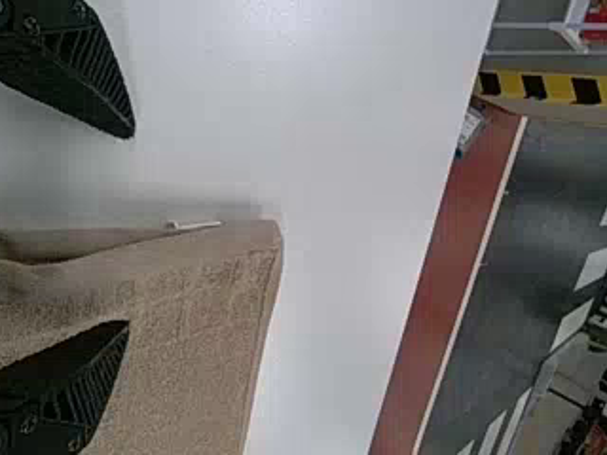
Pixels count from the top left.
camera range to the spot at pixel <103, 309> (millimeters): 181
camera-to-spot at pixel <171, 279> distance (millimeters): 203
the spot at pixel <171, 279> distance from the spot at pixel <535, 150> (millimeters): 3356
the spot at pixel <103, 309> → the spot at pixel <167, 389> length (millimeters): 77
